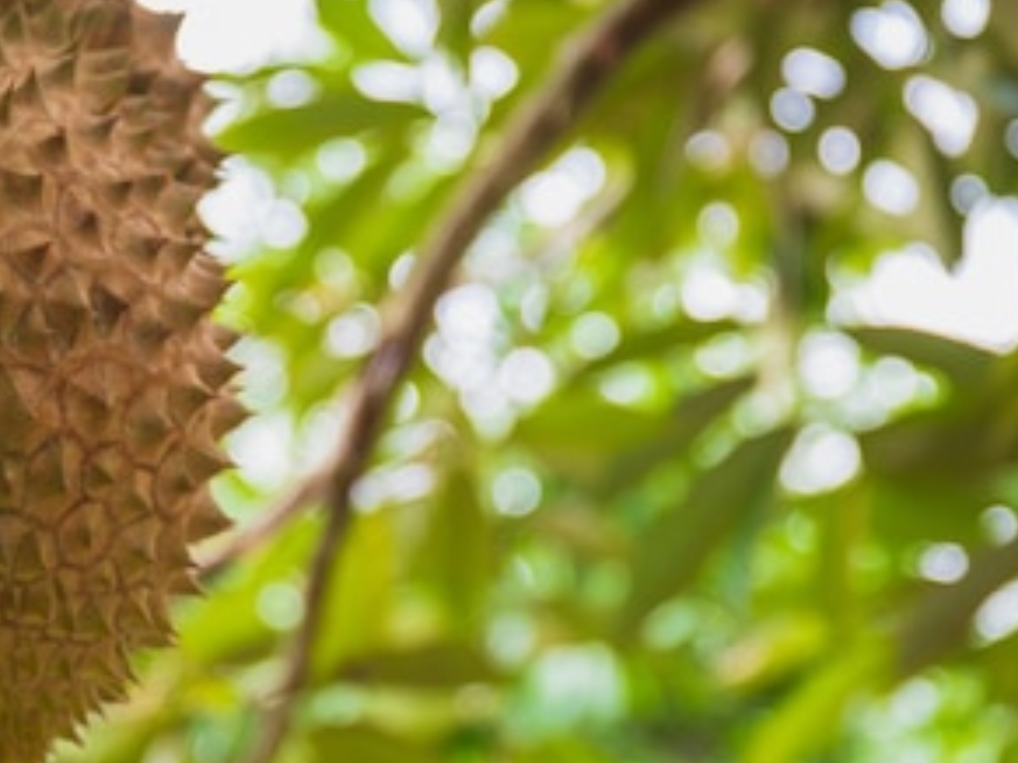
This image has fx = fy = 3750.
### How far is the green leaf at (704,523) from me, looking through this camera, in feet?
5.1 feet

